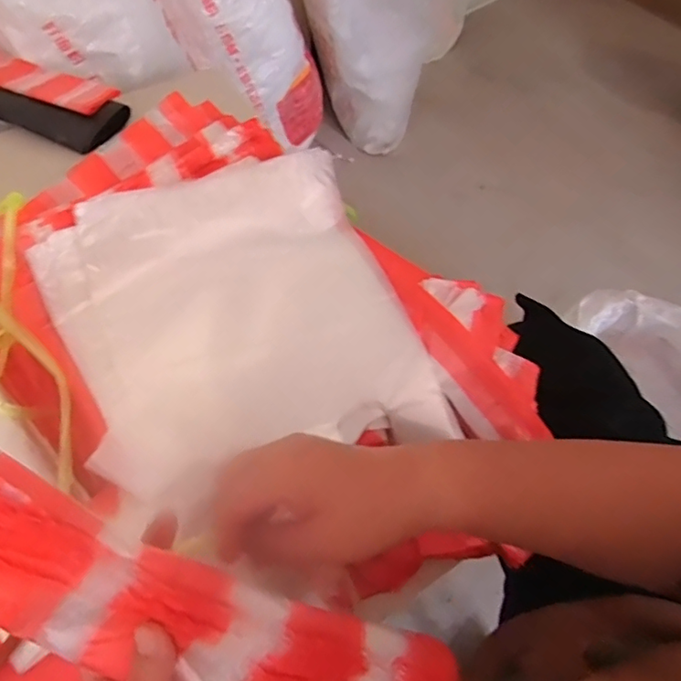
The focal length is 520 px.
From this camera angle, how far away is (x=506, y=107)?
145.5 centimetres

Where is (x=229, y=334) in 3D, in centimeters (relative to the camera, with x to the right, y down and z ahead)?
(-10.4, -0.7, 47.8)

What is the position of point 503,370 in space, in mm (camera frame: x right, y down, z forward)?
(157, 27, 535)

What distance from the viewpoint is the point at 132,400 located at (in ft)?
1.46

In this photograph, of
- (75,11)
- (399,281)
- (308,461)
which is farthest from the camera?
(75,11)

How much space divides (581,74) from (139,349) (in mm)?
1553

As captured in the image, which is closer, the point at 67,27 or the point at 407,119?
the point at 67,27

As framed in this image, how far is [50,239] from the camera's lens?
43.5cm

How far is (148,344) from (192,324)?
0.143ft

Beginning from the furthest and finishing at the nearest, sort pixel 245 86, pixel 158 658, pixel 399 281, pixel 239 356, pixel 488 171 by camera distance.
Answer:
pixel 488 171 > pixel 245 86 > pixel 399 281 > pixel 239 356 > pixel 158 658

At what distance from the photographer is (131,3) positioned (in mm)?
749

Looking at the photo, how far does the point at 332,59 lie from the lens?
3.886ft

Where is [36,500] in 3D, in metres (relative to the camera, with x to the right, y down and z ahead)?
(-0.140, 0.073, 0.235)

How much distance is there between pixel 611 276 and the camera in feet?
3.73

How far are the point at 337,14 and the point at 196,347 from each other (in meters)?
0.94

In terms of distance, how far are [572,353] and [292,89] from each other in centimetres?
82.3

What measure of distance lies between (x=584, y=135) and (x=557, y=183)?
5.68 inches

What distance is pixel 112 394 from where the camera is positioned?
444 millimetres

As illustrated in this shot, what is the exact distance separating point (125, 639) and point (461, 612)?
0.72m

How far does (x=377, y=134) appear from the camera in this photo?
1.29 m

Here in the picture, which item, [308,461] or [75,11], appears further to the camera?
[75,11]

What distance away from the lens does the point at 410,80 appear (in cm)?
135.0

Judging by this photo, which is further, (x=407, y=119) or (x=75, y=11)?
(x=407, y=119)
